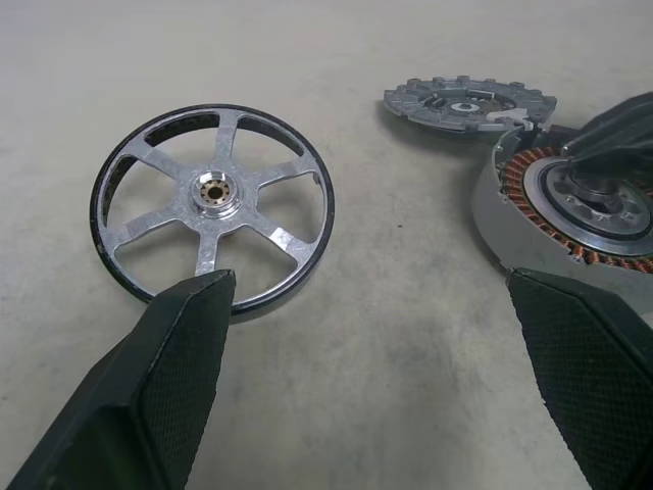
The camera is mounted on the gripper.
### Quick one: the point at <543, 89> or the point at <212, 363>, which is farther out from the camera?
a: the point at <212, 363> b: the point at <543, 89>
b

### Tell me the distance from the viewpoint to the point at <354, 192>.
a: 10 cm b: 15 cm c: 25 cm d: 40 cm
b

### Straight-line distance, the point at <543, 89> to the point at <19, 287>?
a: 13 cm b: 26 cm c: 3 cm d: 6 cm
b

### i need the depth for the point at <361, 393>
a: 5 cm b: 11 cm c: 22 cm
b

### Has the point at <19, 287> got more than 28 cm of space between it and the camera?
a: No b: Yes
a

